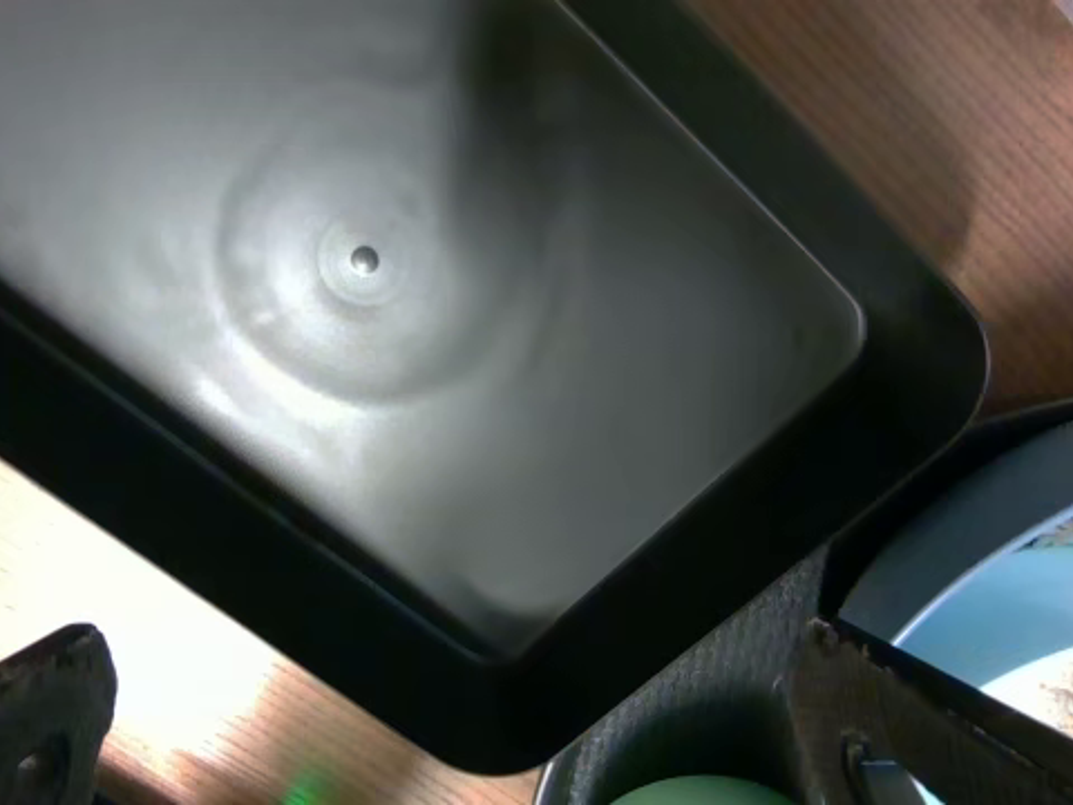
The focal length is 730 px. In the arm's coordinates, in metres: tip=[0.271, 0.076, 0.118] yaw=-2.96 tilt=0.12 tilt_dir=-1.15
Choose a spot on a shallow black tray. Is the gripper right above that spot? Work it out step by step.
Shallow black tray: at (495, 707)
Going straight down, the gripper lands at: (462, 370)
Error right in the image ≈ 0.012 m
Error up in the image ≈ -0.110 m
Image right, in the arm's axes = (cos(yaw), sin(yaw)) = (cos(-2.96), sin(-2.96)) = (-0.984, -0.181)
Image up, in the arm's axes = (-sin(yaw), cos(yaw)) = (0.181, -0.984)
Move = error right × image right + error up × image up = 0.012 × (-0.984, -0.181) + (-0.110) × (0.181, -0.984) = (-0.032, 0.106) m
New position = tip + move = (0.271, 0.076) + (-0.032, 0.106) = (0.239, 0.182) m
Distance to move = √((-0.032)² + 0.106²) = 0.111 m
Lined up (within 0.02 m)? 0.111 ≥ 0.02, so no
